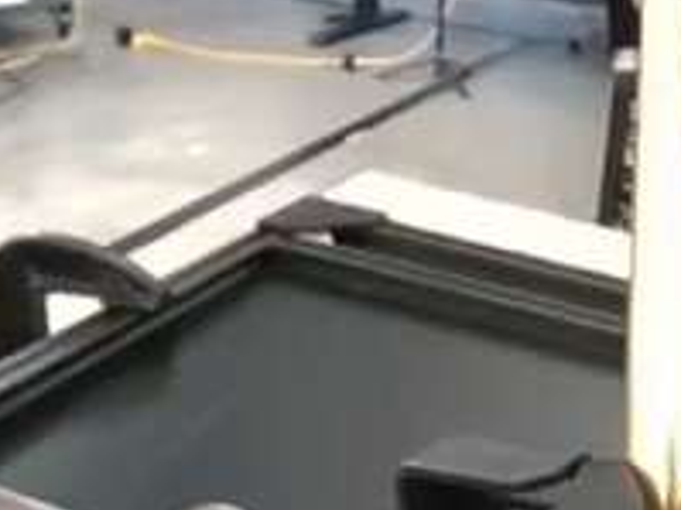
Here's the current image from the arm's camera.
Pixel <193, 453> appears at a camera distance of 509 millimeters.
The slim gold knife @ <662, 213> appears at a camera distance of 120 millimeters.
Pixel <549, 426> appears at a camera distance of 524 millimeters.
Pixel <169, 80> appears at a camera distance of 3901 millimeters.
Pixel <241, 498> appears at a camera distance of 478 millimeters.
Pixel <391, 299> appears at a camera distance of 650 millimeters.
